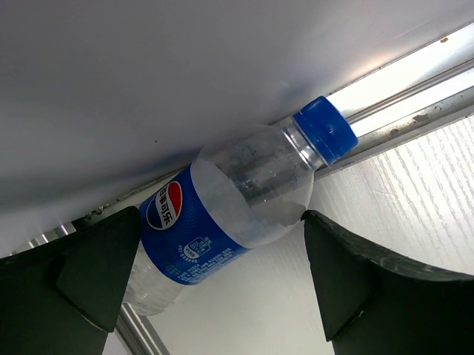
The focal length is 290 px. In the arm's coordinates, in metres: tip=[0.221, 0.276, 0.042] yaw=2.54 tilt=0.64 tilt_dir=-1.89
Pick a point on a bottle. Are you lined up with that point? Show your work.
Bottle: at (241, 196)
Where the gripper would land if it went straight down: (220, 212)
Error right in the image ≈ 0.013 m
Error up in the image ≈ 0.013 m
Image right, in the arm's axes = (cos(yaw), sin(yaw)) = (cos(2.54), sin(2.54)) = (-0.824, 0.566)
Image up, in the arm's axes = (-sin(yaw), cos(yaw)) = (-0.566, -0.824)
Move = error right × image right + error up × image up = 0.013 × (-0.824, 0.566) + 0.013 × (-0.566, -0.824) = (-0.018, -0.003) m
Goal = tip + move = (0.221, 0.276) + (-0.018, -0.003) = (0.203, 0.273) m
Distance to move = √((-0.018)² + (-0.003)²) = 0.018 m
Lined up (within 0.02 m)? 0.018 < 0.02, so yes
